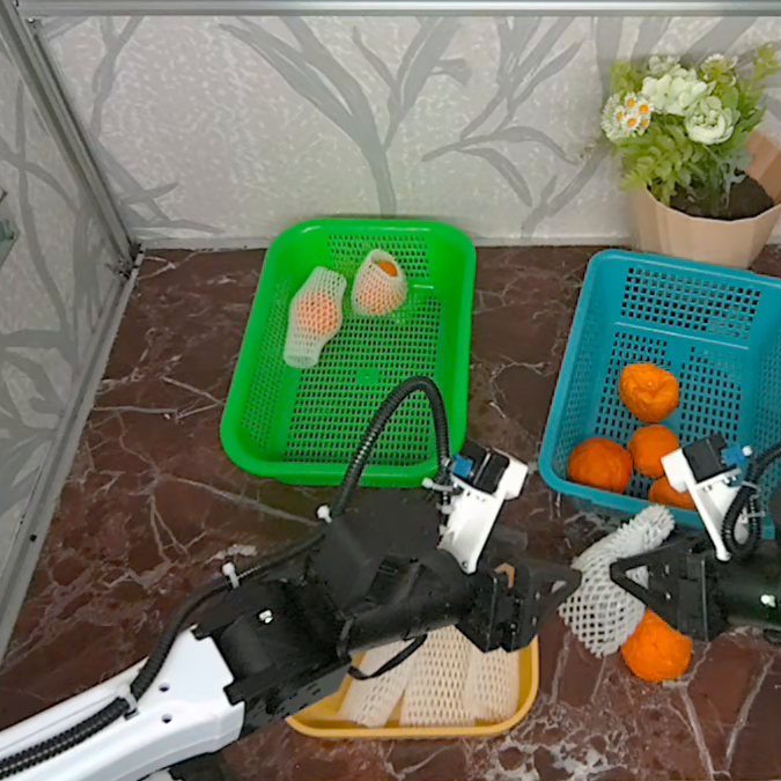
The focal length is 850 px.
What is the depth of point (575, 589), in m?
0.696
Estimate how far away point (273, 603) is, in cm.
56.7
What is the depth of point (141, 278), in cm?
120.3
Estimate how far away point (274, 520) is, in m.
0.966
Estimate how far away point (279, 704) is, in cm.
53.4
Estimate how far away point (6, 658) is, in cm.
86.6
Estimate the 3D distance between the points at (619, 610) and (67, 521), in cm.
64.0
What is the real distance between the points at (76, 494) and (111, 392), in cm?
14.4
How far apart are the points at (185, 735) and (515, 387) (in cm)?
64.5
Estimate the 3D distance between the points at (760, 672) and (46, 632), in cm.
73.2
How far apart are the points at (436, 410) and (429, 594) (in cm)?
13.4
